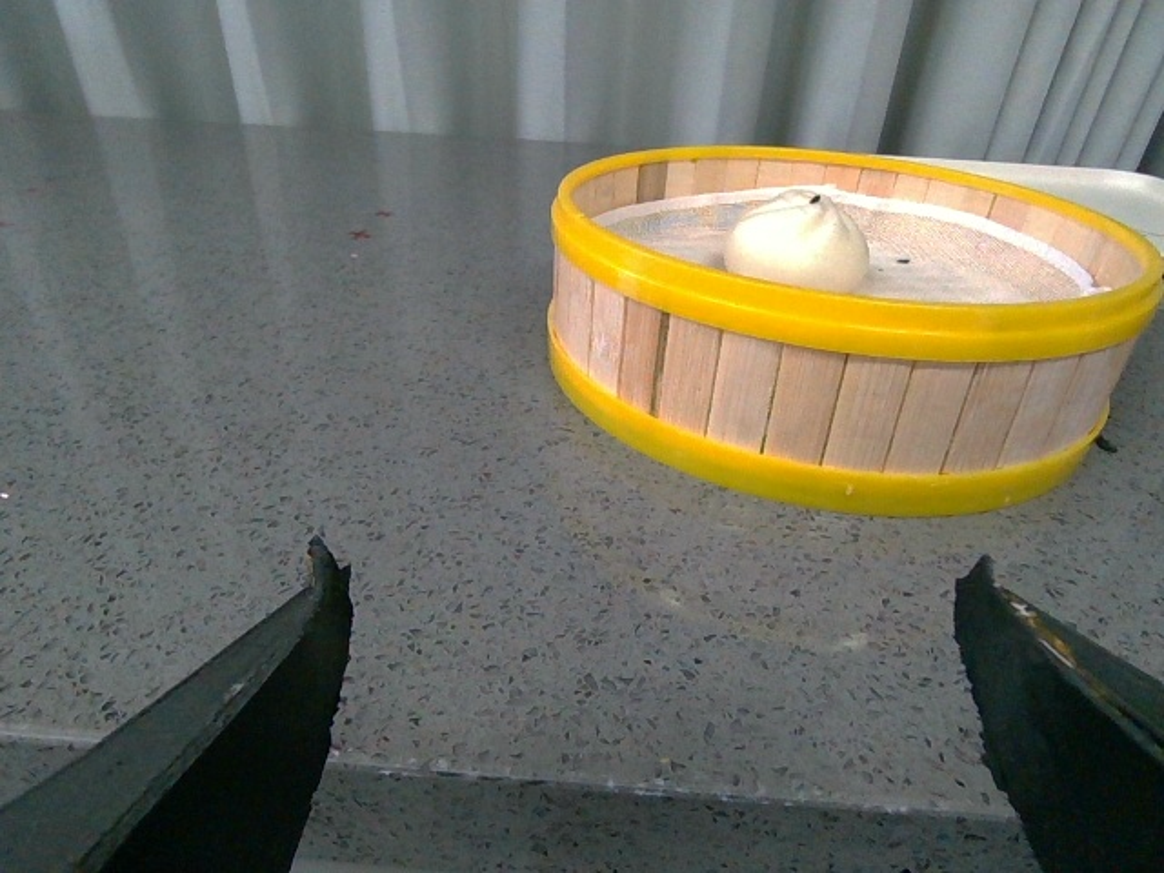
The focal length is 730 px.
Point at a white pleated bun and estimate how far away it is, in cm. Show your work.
Pixel: (797, 239)
Endpoints: (726, 240), (864, 240)
Size in pixels = 864 − 726 = 138 px
Physical size ≈ 5.5 cm
Depth = focal length × physical size ÷ size in pixels = 730 × 5.5 ÷ 138 = 29.1 cm
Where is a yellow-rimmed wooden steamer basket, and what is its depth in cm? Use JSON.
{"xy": [855, 411], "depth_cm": 20.5}
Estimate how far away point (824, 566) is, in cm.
20.2
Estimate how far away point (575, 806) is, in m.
0.147
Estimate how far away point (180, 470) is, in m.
0.228
